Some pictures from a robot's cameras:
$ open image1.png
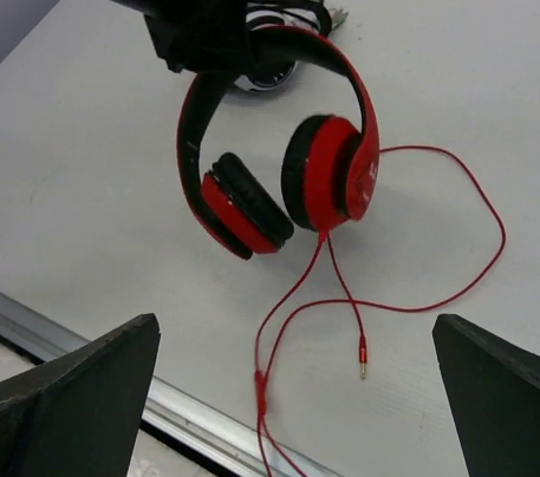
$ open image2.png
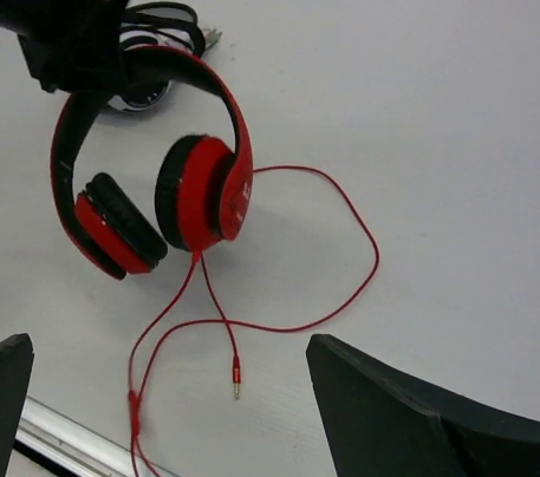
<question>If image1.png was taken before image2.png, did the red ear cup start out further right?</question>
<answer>yes</answer>
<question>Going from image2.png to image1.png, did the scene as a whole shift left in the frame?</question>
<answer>no</answer>
